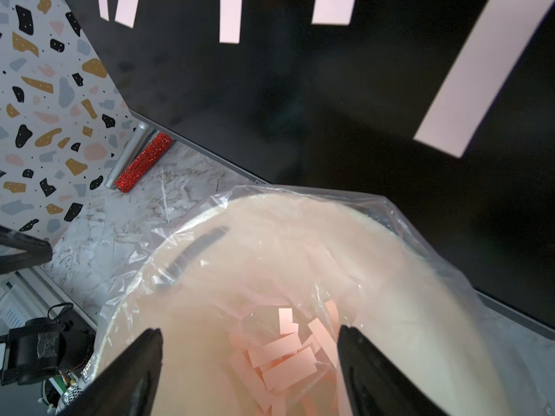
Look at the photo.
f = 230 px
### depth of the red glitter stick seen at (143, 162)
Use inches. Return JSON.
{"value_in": 22.8}

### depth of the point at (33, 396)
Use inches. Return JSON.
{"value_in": 16.7}

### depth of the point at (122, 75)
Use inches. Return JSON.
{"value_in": 12.9}

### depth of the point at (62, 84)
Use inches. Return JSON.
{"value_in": 19.9}

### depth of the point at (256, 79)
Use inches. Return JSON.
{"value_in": 7.9}

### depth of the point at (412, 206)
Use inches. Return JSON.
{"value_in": 8.2}

